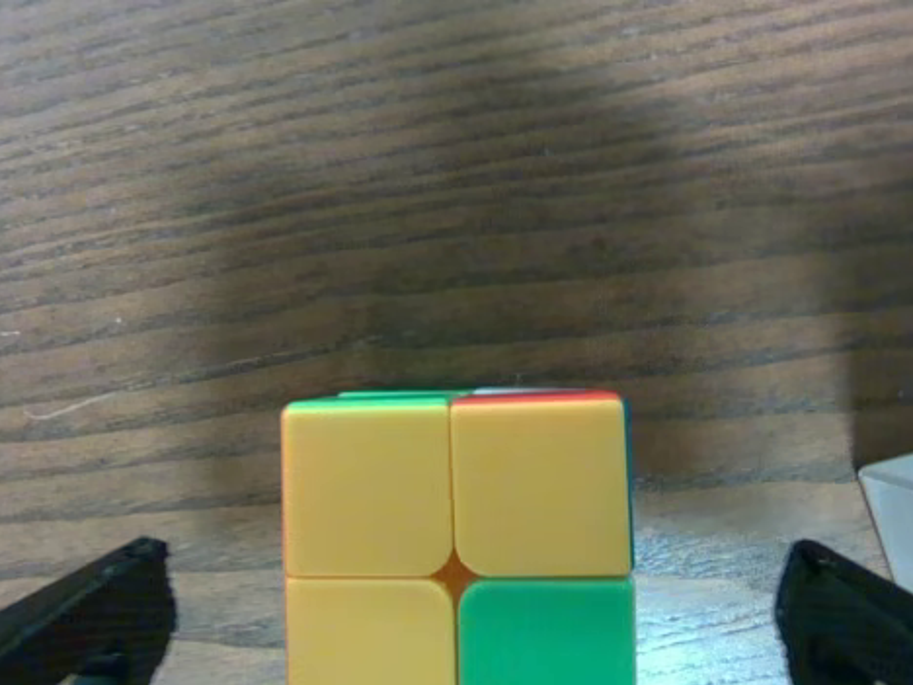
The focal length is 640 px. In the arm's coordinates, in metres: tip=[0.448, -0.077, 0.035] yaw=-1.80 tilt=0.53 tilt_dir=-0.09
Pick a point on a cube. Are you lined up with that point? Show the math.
Cube: pixel (459, 557)
Spot straight below the gripper: (458, 577)
Gap right in the image ≈ 0.001 m
Gap up in the image ≈ 0.005 m
Image right, in the arm's axes = (cos(yaw), sin(yaw)) = (cos(-1.80), sin(-1.80)) = (-0.227, -0.974)
Image up, in the arm's axes = (-sin(yaw), cos(yaw)) = (0.974, -0.227)
Move = gap right × image right + gap up × image up = 0.001 × (-0.227, -0.974) + 0.005 × (0.974, -0.227) = (0.005, -0.002) m
Target = tip + move = (0.448, -0.077) + (0.005, -0.002) = (0.453, -0.079) m
Distance to move = √(0.005² + (-0.002)²) = 0.005 m
Lined up (within 0.02 m)? 0.005 < 0.02, so yes
